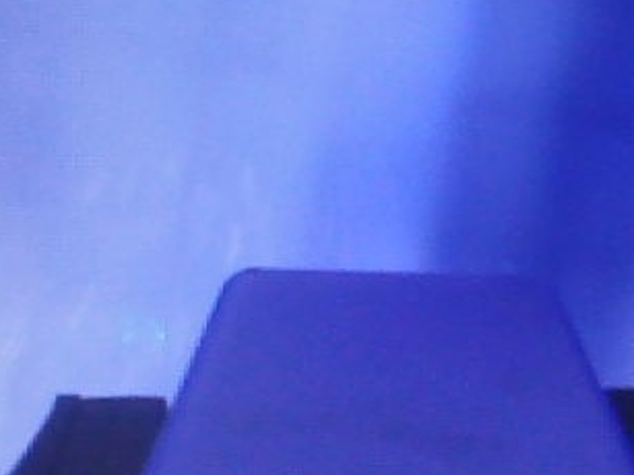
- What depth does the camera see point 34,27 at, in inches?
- 9.0 inches.
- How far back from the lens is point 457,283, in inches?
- 4.3 inches.
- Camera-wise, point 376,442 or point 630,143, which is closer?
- Point 376,442.
